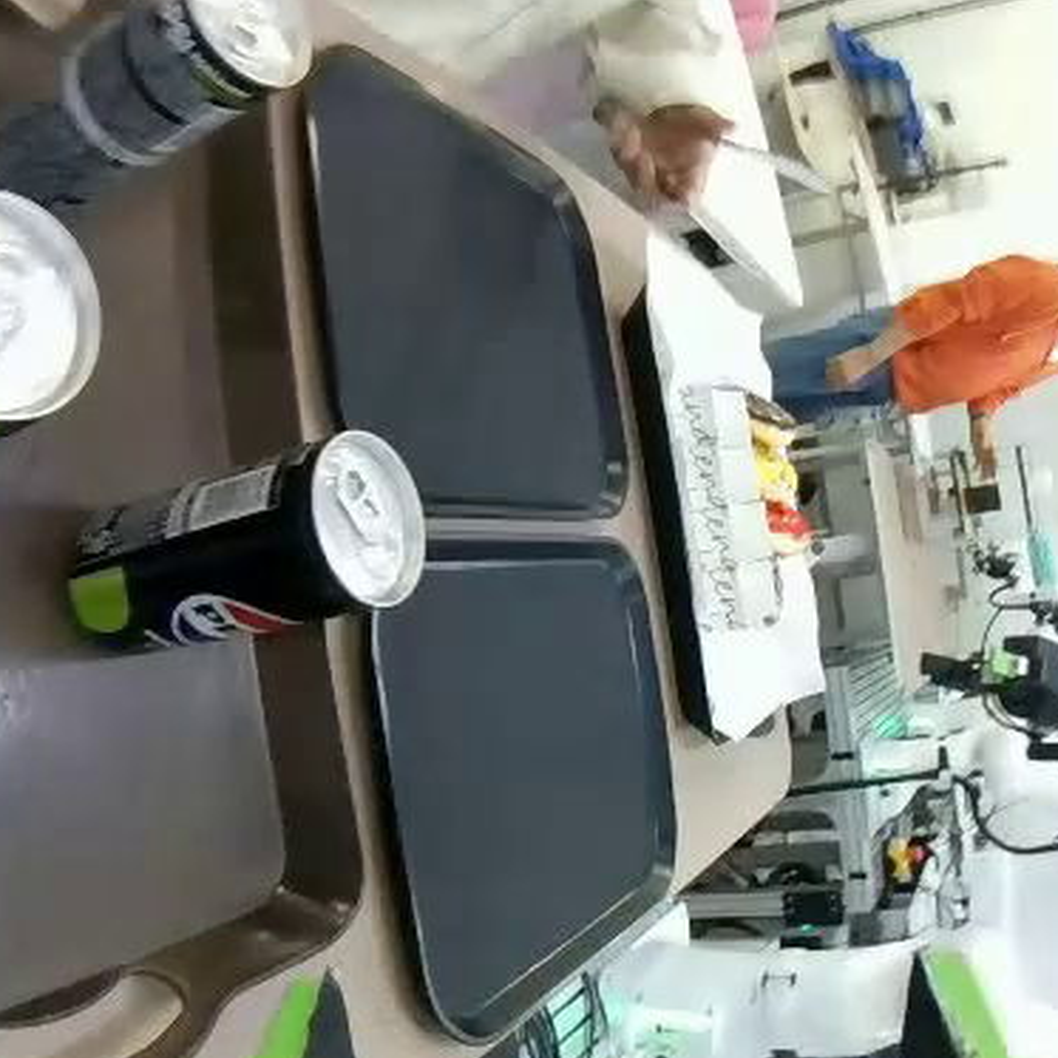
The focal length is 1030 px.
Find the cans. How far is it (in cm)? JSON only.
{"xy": [256, 543], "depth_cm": 27.4}
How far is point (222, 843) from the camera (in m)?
0.375
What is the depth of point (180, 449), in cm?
37.5
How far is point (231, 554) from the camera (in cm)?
28.0
